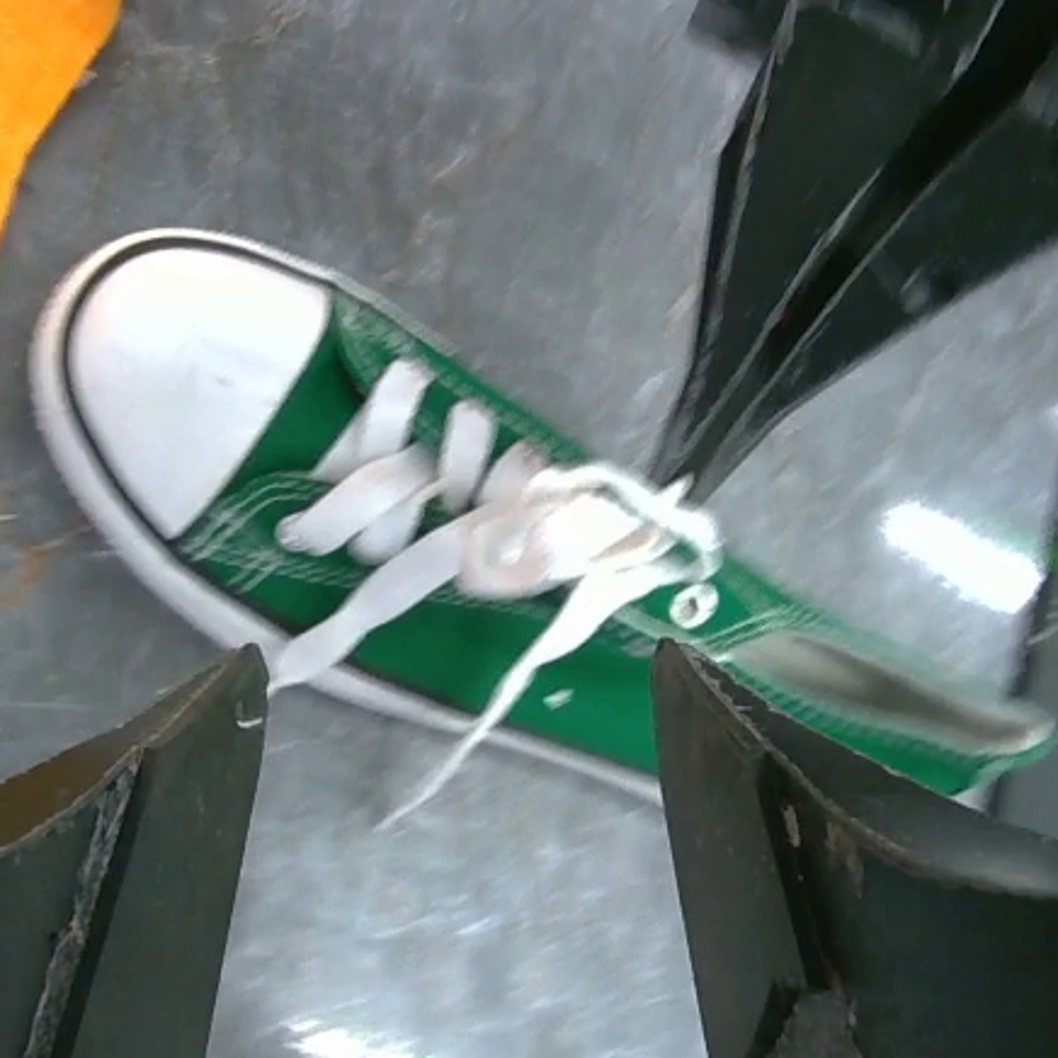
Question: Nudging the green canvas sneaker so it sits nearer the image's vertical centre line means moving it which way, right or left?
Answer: Right.

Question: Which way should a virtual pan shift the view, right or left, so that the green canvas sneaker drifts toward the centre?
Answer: Left.

